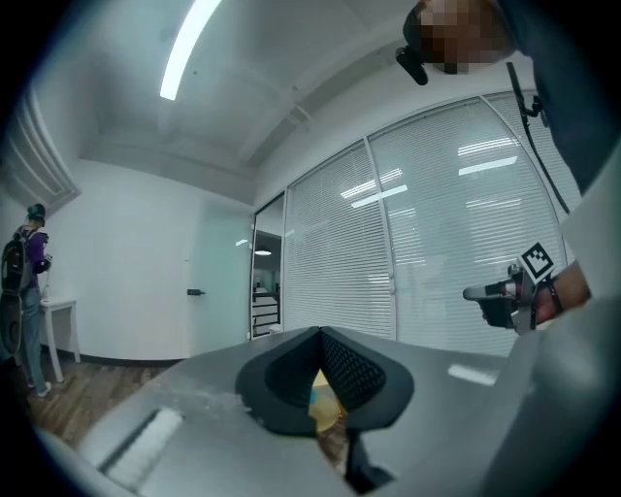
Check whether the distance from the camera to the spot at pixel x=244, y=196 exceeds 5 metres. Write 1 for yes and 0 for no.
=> 0
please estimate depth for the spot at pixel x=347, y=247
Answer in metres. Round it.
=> 1.1
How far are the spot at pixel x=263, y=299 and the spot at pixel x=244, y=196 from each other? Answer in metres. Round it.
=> 2.0
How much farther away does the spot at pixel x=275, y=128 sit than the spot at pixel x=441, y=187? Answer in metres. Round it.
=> 1.3
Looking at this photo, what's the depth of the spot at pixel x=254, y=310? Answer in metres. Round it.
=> 2.4
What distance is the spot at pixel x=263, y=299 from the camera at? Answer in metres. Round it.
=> 2.6
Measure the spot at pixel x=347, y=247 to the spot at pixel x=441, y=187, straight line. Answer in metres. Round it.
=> 0.8
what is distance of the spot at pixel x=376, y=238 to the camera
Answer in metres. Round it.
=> 1.0
